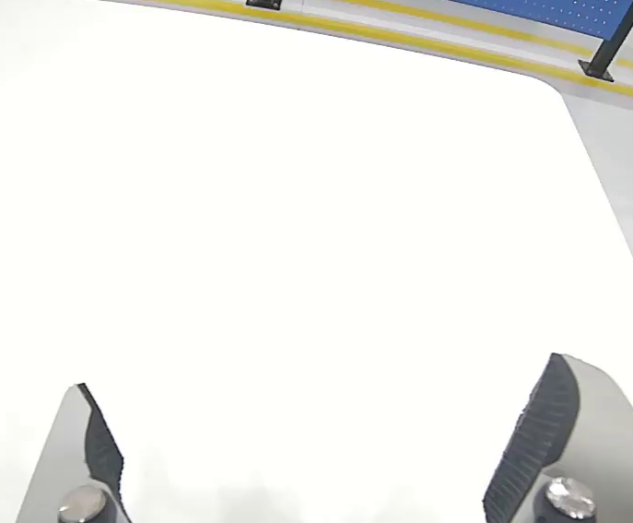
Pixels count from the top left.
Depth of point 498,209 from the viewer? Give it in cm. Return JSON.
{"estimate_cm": 32}
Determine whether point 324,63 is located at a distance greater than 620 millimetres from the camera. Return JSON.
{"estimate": false}
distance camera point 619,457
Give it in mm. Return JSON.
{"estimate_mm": 73}
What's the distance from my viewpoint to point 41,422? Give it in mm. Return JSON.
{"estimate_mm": 185}
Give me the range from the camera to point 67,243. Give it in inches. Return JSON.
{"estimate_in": 10}
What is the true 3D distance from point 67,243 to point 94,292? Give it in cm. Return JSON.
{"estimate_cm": 4}
